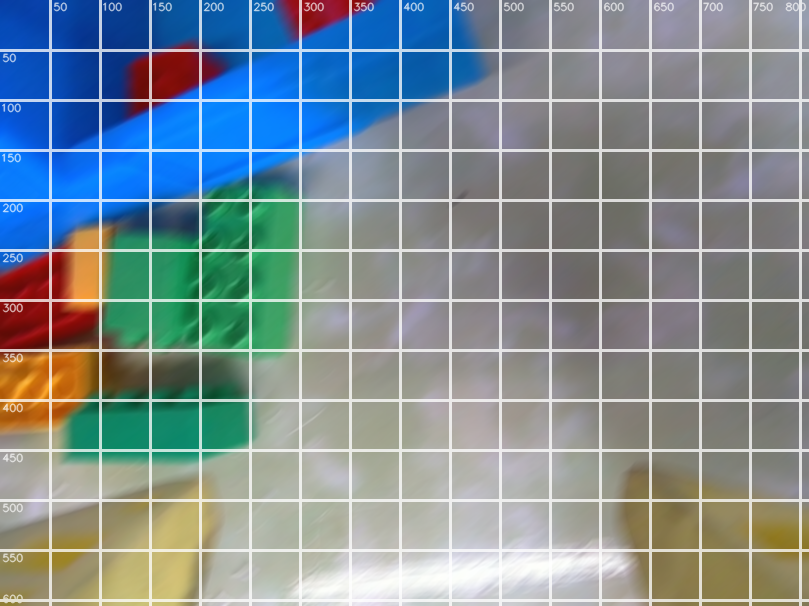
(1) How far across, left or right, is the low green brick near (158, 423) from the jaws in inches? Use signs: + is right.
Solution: -3.6
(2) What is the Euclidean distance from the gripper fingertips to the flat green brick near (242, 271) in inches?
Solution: 4.7
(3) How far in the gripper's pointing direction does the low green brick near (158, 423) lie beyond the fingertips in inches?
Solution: 2.8
